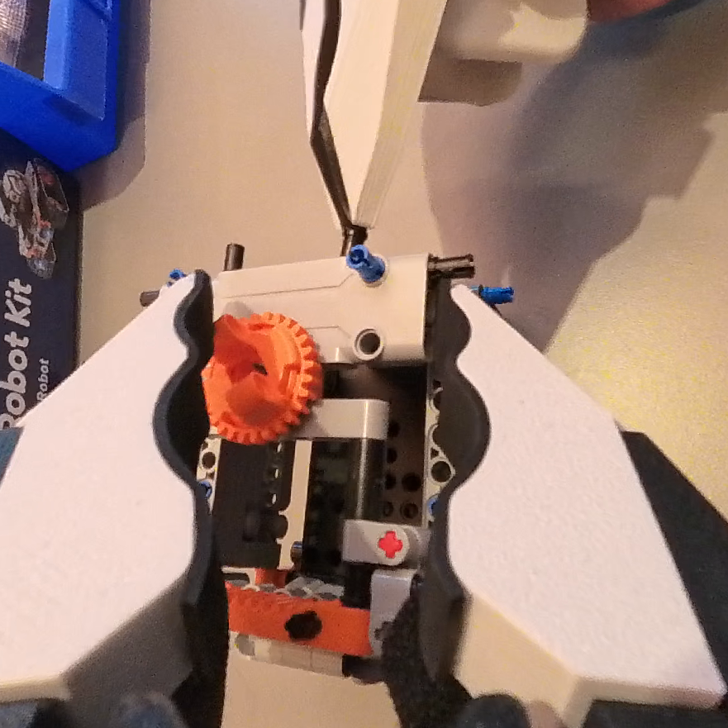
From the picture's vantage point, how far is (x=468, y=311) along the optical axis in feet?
0.39

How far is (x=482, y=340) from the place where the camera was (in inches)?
4.41

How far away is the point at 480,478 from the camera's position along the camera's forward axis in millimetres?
85

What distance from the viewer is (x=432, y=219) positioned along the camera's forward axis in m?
0.25

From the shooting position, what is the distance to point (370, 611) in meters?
0.13

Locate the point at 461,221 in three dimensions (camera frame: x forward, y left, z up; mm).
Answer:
(246, -36, 53)

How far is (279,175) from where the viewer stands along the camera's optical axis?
0.29 m

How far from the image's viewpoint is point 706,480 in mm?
194

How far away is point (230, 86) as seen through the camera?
12.45 inches

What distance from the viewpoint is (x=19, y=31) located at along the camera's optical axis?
358mm
